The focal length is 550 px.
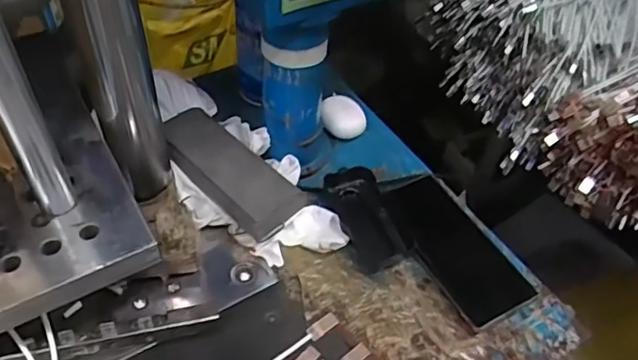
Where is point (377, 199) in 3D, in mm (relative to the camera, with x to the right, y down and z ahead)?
(57, 19, 536)

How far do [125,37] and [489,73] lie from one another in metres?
0.527

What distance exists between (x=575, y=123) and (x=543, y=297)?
283 millimetres

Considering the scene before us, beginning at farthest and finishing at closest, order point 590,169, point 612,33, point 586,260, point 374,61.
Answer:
1. point 374,61
2. point 586,260
3. point 612,33
4. point 590,169

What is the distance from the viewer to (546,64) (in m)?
0.717

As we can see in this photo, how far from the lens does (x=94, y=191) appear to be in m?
0.386

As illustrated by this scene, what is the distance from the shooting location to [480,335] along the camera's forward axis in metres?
0.470

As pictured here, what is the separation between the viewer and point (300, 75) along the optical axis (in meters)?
0.485

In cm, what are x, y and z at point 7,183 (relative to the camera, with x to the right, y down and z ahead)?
(-22.0, 0.2, 38.9)

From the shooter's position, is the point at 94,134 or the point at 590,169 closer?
the point at 94,134

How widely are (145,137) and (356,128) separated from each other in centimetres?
23.6

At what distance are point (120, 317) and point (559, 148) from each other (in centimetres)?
55.5

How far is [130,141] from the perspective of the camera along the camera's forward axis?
0.454 metres

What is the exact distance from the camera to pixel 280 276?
1.629ft

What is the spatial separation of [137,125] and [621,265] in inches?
53.43

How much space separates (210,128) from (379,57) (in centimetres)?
159.9

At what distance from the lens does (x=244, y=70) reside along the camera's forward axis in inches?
23.96

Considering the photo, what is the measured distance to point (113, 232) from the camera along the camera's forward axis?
14.78 inches

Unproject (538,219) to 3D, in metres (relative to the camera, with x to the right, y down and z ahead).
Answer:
(0.617, 0.111, 1.551)

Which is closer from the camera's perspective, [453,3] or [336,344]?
[336,344]

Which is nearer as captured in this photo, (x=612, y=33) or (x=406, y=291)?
(x=406, y=291)

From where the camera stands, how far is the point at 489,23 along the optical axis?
0.751 m

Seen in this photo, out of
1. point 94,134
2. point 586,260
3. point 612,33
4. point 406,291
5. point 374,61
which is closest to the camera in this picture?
point 94,134
